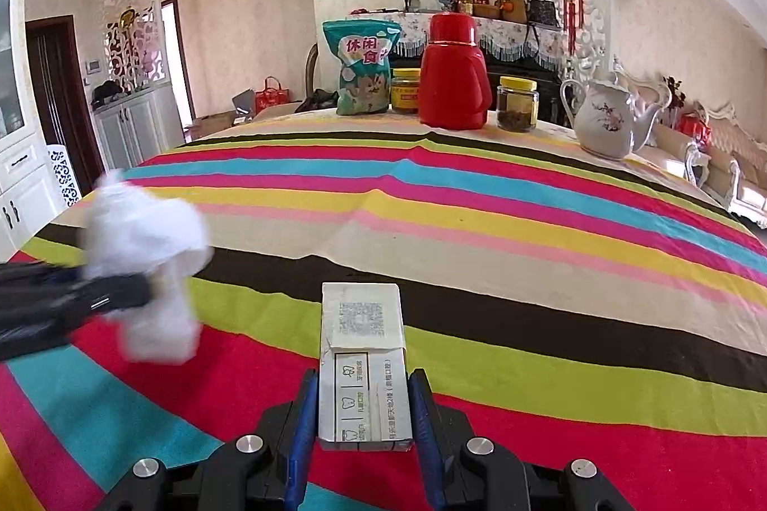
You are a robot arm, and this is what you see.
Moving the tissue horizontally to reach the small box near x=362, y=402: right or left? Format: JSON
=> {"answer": "right"}
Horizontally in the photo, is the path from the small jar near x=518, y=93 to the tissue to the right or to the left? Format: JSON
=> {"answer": "left"}
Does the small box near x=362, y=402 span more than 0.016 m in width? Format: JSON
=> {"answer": true}
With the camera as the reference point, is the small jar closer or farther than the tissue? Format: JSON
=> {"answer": "farther"}
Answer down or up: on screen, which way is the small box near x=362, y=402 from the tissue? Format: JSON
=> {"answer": "down"}
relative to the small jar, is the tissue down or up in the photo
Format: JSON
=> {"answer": "down"}
